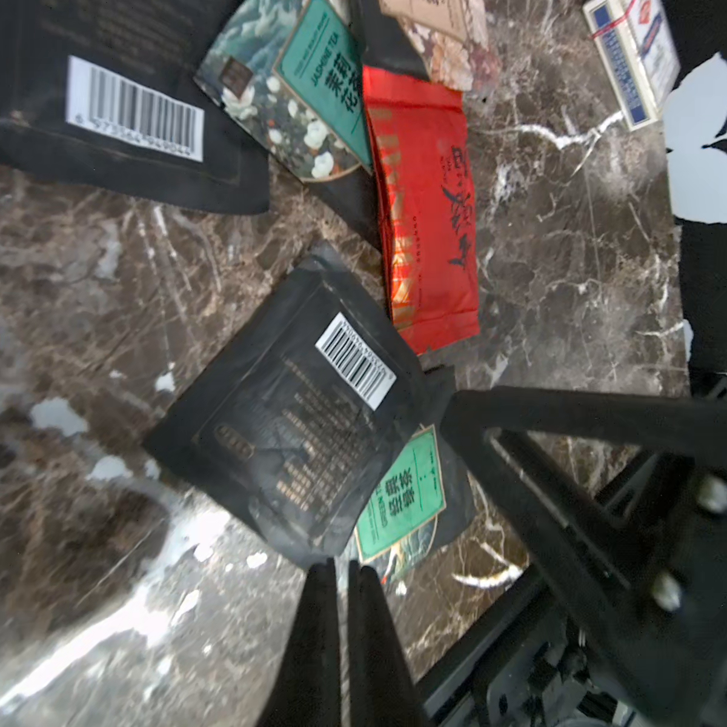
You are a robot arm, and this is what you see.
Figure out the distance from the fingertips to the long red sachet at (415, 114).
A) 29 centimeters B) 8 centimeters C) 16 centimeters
C
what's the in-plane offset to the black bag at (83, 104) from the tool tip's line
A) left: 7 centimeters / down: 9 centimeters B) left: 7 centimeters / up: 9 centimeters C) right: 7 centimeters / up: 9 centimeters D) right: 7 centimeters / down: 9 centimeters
B
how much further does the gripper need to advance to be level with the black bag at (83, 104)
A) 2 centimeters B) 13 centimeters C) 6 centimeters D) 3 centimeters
C
